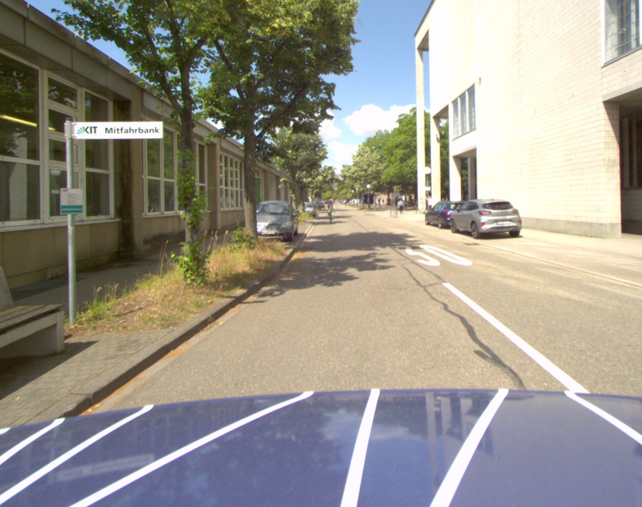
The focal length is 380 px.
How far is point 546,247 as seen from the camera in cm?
1208

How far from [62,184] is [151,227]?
11.8 ft

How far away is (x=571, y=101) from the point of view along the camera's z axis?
12652 millimetres

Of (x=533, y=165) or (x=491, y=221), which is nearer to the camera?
(x=491, y=221)

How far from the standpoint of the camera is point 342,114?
34.7 feet

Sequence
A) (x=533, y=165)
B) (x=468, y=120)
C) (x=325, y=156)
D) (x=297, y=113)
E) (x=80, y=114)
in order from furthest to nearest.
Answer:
1. (x=325, y=156)
2. (x=468, y=120)
3. (x=533, y=165)
4. (x=297, y=113)
5. (x=80, y=114)

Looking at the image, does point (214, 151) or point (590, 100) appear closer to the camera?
point (590, 100)

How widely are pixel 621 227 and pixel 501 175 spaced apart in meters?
8.12

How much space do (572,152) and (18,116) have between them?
685 inches

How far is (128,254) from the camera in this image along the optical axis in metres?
10.9

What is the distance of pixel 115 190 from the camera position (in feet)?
35.0

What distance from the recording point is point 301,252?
43.7 feet

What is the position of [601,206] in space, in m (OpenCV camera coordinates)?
(9.67, -1.55, 11.61)

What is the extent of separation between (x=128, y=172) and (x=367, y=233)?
10.9 m

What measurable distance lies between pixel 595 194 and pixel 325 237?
36.5ft

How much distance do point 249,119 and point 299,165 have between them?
48.4ft

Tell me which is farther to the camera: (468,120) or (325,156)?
(325,156)

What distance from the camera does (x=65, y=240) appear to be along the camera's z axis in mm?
8915

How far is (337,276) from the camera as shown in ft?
28.5

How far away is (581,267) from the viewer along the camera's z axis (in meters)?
8.50

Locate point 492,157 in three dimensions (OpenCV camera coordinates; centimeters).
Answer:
(994, -544, 2002)

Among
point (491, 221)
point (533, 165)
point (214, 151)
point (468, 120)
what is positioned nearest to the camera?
point (491, 221)

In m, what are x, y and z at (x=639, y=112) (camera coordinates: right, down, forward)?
(11.52, -4.98, 11.58)
